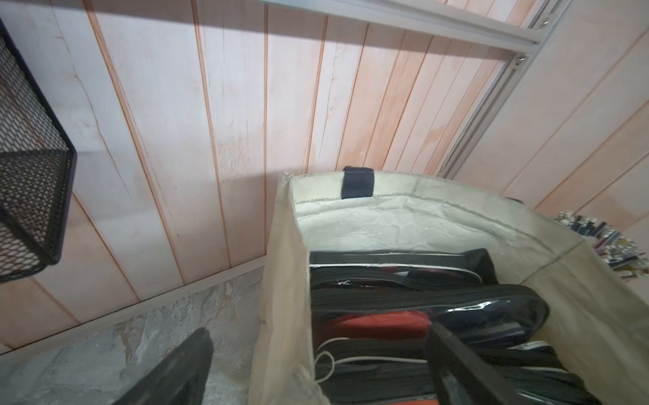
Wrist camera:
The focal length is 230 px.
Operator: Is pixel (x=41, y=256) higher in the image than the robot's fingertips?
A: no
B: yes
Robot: B
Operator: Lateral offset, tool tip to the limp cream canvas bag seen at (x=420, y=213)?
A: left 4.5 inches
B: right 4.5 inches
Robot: B
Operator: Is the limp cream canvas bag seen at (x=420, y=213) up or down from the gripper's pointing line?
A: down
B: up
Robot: A
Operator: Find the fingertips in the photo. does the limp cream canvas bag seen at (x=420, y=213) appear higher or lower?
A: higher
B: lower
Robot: A
